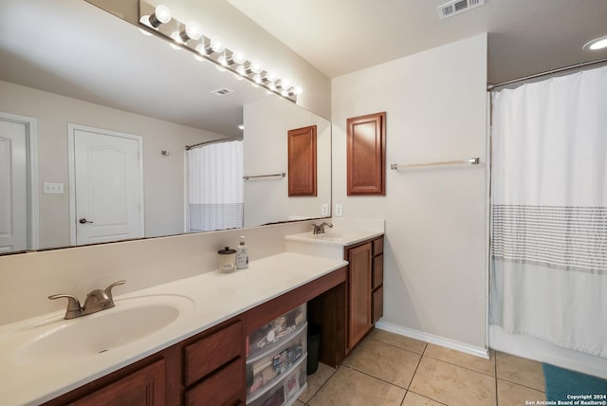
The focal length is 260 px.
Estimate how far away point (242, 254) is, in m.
1.58
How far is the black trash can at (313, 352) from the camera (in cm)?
175.0
